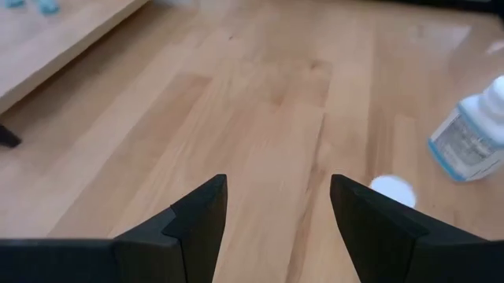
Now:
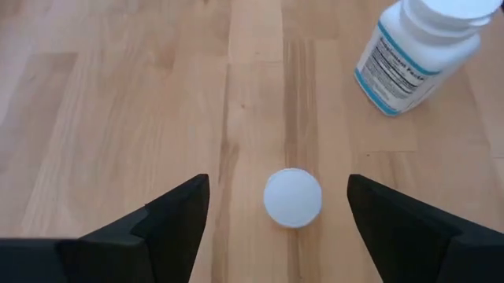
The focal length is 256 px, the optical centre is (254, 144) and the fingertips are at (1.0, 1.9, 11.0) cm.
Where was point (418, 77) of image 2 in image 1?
[488, 149]
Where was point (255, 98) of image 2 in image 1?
[343, 141]
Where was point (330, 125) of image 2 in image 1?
[403, 175]
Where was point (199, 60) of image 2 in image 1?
[302, 105]
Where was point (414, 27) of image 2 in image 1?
[491, 111]
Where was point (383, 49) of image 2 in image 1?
[460, 124]
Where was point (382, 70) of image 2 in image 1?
[455, 140]
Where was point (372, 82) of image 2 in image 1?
[444, 150]
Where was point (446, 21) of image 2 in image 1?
out of view
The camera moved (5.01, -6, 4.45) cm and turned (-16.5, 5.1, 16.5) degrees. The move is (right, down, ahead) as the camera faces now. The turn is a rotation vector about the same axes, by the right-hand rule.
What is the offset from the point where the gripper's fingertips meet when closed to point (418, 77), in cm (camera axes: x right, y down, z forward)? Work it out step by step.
In image 1: (488, 149)
Lens distortion: small
Without the rotation = (488, 149) rotated by (16.5, -5.1, -16.5) degrees = (446, 12)
Disparity in y = 12 - 77 = -65 px
Pixels from centre = 12 - 144 = -132 px
Depth = (focal length × move down - pixels from centre × move ahead) / disparity = (256 × (-6) - (-132) × 4.45) / (-65) = (-1536 - (-587.4)) / (-65) = -948.6 / (-65) = 14.6 cm
Right of the camera ≈ 9.5 cm
Down from the camera ≈ -3.9 cm
Offset = (right, down, depth) - fingertips = (9.5, -3.9, 14.6) - (1.0, 1.9, 11.0) = (8.5, -5.8, 3.6) cm
If I closed now, would that point be between the fingertips? no
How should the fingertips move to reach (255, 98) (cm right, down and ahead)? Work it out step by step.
In image 1: (343, 141)
Lens distortion: small
Without the rotation = (343, 141) rotated by (16.5, -5.1, -16.5) degrees = (307, 44)
Disparity in y = 44 - 98 = -54 px
Pixels from centre = 44 - 144 = -100 px
Depth = (focal length × move down - pixels from centre × move ahead) / disparity = (256 × (-6) - (-100) × 4.45) / (-54) = (-1536 - (-445)) / (-54) = -1091 / (-54) = 20.2 cm
Right of the camera = (x - centre x) × depth / focal length = (255 - 254) × 20.2 / 256 = 0.1 cm
Down from the camera = (y - centre y) × depth / focal length = (98 - 144) × 20.2 / 256 = -3.6 cm
Offset = (right, down, depth) - fingertips = (0.1, -3.6, 20.2) - (1.0, 1.9, 11.0) = (-0.9, -5.5, 9.2) cm
If I closed now, would that point be between the fingertips? no
